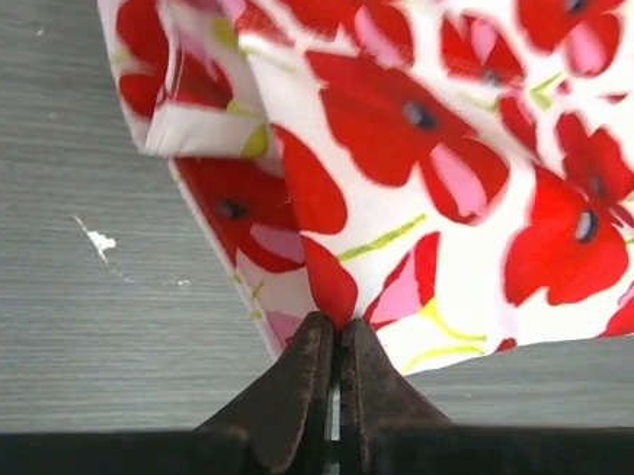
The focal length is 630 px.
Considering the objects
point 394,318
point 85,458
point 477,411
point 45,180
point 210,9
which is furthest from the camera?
point 477,411

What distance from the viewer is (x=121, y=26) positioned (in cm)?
20.5

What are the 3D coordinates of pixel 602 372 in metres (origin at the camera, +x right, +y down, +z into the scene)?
(0.168, 0.079, 0.360)

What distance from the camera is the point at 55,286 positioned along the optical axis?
261 mm

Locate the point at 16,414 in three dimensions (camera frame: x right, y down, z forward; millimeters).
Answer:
(-129, 77, 275)

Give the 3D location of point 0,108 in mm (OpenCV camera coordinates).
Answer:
(-115, -47, 234)

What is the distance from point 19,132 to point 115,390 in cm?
11.8

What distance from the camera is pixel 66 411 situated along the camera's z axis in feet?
0.920

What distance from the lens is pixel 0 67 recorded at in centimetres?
23.0

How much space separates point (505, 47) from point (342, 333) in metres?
0.161

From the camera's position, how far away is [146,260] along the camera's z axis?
0.876 ft

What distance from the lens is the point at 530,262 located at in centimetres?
18.8

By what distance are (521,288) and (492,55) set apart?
0.343ft

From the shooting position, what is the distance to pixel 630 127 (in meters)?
0.264

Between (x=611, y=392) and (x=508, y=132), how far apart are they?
0.212m

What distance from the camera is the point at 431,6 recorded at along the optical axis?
0.234 m

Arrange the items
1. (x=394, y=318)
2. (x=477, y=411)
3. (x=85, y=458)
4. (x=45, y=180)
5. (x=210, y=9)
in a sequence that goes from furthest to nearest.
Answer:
1. (x=477, y=411)
2. (x=45, y=180)
3. (x=210, y=9)
4. (x=394, y=318)
5. (x=85, y=458)

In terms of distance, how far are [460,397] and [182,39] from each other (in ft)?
0.771

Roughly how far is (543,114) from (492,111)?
29mm

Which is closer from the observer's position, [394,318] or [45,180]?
[394,318]

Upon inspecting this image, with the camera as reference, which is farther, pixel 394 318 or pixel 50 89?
pixel 50 89

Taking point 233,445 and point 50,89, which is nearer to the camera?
point 233,445

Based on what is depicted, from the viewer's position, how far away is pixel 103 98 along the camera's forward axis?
0.794 ft
